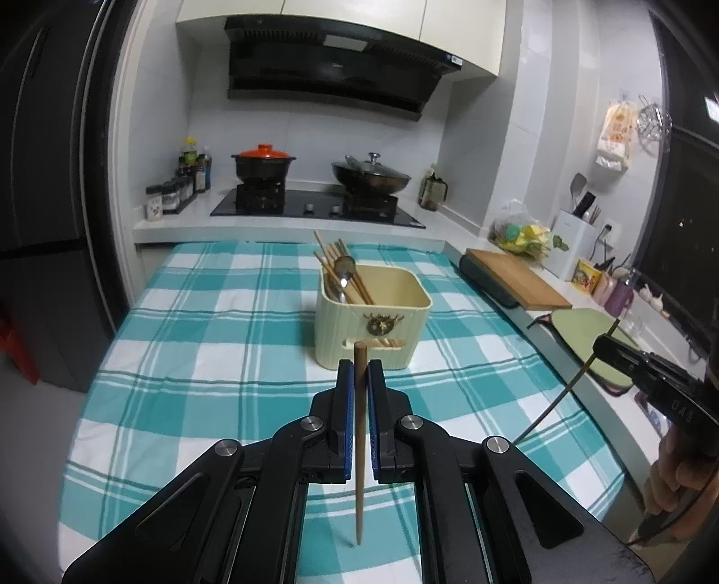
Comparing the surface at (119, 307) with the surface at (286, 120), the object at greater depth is the surface at (286, 120).
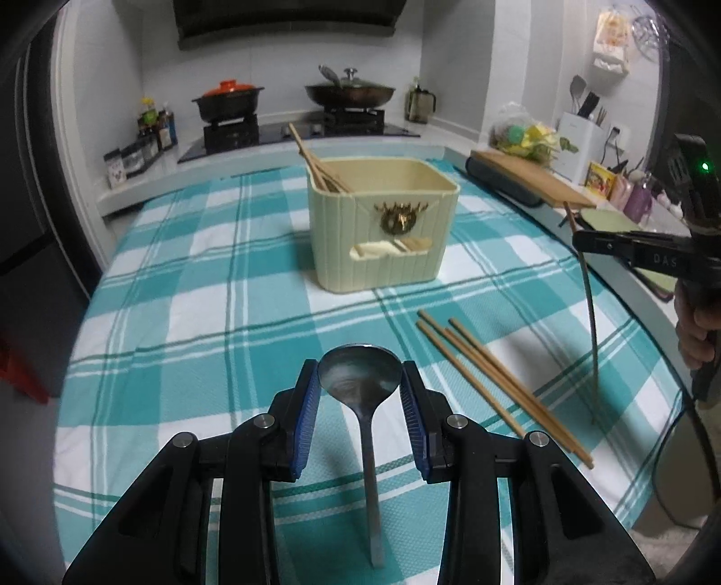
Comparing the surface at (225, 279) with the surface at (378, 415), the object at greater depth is the surface at (225, 279).
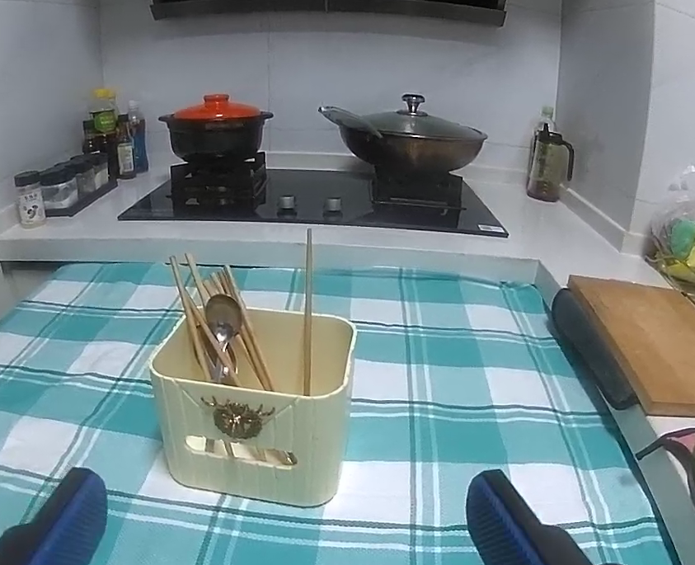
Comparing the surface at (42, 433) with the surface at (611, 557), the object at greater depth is the surface at (42, 433).
